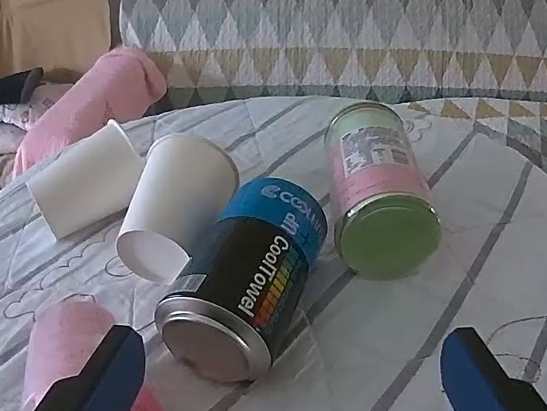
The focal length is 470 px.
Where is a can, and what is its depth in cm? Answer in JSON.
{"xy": [224, 317], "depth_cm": 20.7}
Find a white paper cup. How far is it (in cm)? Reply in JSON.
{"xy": [187, 184], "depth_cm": 29.7}
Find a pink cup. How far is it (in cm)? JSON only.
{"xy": [73, 328], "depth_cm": 20.0}
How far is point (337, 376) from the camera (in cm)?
23.7
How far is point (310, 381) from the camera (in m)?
0.235
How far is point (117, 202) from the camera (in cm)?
34.7
